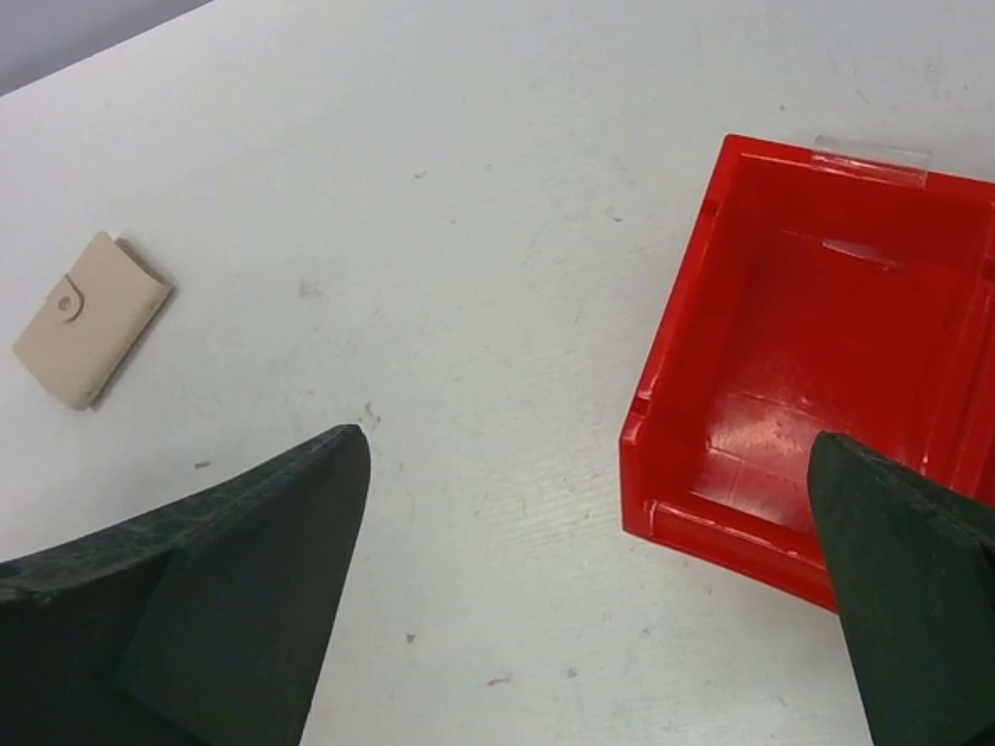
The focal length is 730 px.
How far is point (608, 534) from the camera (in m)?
0.375
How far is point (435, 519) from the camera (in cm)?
40.7
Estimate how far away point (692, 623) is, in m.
0.353
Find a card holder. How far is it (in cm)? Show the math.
Pixel: (108, 297)
Endpoints: (43, 387), (133, 259)
Span in pixels = sqrt((133 - 43)**2 + (387 - 259)**2) = 156 px
True span ~ 10.7 cm
Depth = focal length * true span / span in pixels = 730 * 10.7 / 156 = 50.1 cm
